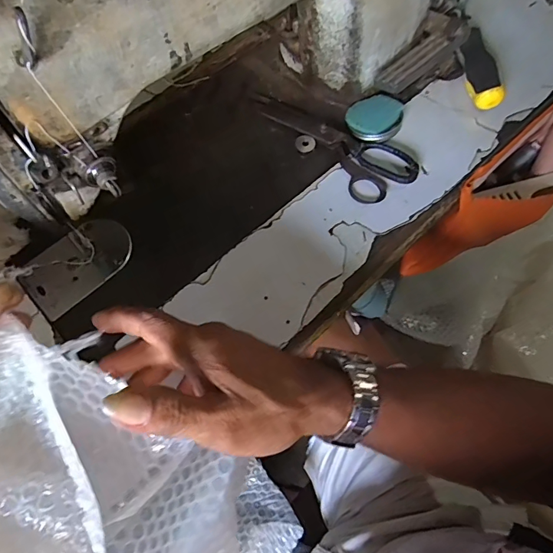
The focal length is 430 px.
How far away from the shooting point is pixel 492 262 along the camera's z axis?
79.1cm

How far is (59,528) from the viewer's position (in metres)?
0.24

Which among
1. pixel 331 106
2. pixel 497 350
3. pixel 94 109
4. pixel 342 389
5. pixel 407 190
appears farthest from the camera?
pixel 497 350

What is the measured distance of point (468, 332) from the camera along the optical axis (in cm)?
75.7

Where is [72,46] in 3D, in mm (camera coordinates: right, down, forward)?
(-102, -115, 211)

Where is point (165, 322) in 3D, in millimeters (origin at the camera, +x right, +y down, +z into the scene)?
(-69, 29, 269)

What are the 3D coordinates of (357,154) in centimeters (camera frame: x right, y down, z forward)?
(8.0, -12.1, 42.1)

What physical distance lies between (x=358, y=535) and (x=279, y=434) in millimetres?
282

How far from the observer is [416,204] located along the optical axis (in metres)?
0.41

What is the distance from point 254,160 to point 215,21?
18.1cm

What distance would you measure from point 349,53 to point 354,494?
47.6 cm

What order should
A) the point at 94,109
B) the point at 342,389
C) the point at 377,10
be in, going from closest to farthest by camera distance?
1. the point at 94,109
2. the point at 342,389
3. the point at 377,10

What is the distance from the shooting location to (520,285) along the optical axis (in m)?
0.82

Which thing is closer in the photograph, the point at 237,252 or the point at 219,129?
the point at 237,252

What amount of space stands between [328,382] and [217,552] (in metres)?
0.14

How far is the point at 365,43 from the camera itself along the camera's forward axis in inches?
15.17

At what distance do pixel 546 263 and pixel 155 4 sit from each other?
32.39 inches

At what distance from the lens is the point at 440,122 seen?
1.441 ft

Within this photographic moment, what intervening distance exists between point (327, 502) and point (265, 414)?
14.38 inches

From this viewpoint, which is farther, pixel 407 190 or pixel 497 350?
pixel 497 350

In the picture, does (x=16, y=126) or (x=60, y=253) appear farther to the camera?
(x=60, y=253)

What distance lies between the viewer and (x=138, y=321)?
27.2 centimetres

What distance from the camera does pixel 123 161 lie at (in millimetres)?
427
